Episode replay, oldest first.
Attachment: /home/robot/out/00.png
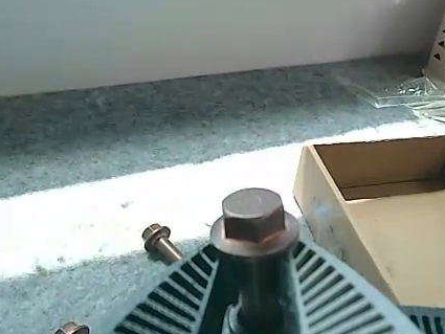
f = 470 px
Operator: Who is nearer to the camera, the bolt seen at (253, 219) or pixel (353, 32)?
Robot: The bolt seen at (253, 219).
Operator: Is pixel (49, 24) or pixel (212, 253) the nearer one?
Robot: Pixel (212, 253).
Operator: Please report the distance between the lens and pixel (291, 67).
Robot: 56.1 cm.
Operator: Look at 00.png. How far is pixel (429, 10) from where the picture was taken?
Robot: 59.8 cm.
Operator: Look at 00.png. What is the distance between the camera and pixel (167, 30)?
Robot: 47.8 cm.
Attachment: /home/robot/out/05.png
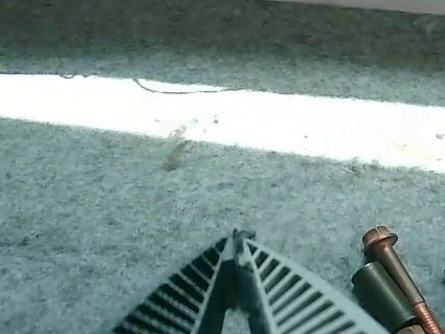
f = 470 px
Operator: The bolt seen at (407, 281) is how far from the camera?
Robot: 23.5 cm.
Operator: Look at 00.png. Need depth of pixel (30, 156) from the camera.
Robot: 39.0 cm.
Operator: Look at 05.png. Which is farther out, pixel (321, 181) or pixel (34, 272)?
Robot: Pixel (321, 181).
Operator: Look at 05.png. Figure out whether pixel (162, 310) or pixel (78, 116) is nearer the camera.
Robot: Pixel (162, 310).
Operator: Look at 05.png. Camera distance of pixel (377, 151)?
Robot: 31.2 cm.
